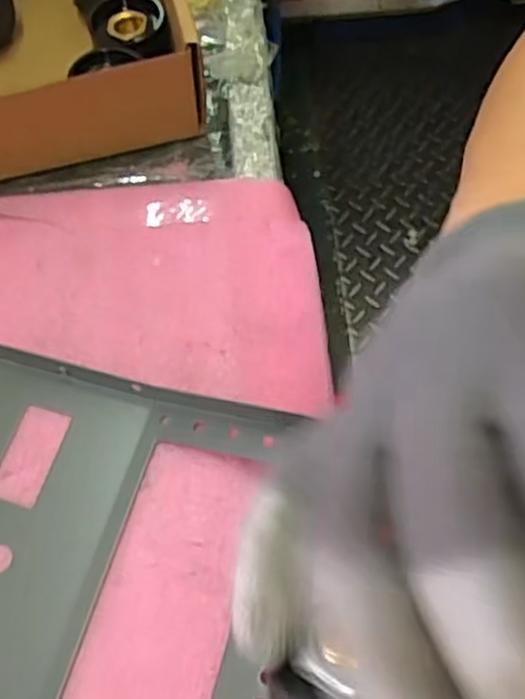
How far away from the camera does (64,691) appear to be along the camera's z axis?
0.839 feet

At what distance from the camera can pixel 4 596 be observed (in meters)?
0.270

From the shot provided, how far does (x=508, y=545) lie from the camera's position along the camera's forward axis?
138 millimetres

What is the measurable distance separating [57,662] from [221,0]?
344 mm

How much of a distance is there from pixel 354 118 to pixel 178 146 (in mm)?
1140

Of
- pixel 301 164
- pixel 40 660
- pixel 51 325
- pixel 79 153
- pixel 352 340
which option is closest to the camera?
pixel 40 660

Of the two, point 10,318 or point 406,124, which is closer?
point 10,318

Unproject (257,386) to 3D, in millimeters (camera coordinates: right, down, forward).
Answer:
(-2, 15, 305)

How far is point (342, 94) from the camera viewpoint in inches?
61.32

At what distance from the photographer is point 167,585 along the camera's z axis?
271 mm

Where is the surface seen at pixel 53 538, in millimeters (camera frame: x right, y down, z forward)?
(-77, 70, 279)

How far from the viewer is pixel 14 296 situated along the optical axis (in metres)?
0.326

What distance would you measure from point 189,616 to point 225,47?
292 mm

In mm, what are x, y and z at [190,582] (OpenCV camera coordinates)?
(-25, 82, 271)

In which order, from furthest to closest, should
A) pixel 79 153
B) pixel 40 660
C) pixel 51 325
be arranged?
pixel 79 153, pixel 51 325, pixel 40 660

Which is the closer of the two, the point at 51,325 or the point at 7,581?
the point at 7,581

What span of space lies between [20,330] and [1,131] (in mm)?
92

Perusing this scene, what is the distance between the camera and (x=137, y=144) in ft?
1.208

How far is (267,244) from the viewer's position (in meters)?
0.339

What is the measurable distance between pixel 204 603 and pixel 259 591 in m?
0.112

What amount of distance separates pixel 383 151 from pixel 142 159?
3.551 feet

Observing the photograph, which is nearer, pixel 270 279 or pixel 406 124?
pixel 270 279

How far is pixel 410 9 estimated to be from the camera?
142.5 cm
